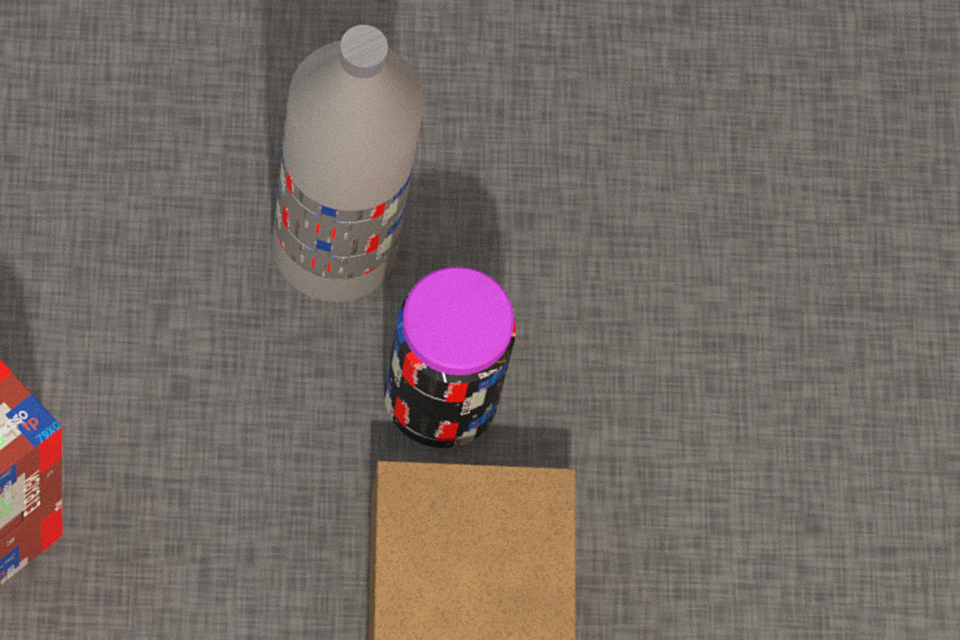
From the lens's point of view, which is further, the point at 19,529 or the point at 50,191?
the point at 50,191

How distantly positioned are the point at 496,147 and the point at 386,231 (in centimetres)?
17.1

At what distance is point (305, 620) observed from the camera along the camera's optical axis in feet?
9.08

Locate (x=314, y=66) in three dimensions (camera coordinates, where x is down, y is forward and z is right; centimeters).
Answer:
(-16.3, 264.2, -10.7)

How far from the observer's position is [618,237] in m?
2.90

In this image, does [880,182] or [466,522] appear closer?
[466,522]

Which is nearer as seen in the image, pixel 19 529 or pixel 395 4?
pixel 19 529

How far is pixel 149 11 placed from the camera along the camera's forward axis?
115.51 inches

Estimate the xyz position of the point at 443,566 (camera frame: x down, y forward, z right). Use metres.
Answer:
(0.164, 2.724, -0.024)

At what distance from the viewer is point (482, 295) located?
2.71 m

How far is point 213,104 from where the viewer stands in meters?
2.91

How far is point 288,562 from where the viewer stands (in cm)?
278.3

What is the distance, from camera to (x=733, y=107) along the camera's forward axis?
2.95m

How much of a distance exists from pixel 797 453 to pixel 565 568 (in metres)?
0.21

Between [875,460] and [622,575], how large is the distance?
0.655 ft

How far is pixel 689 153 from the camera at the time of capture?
2.93 meters

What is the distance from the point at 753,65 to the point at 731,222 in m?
0.13
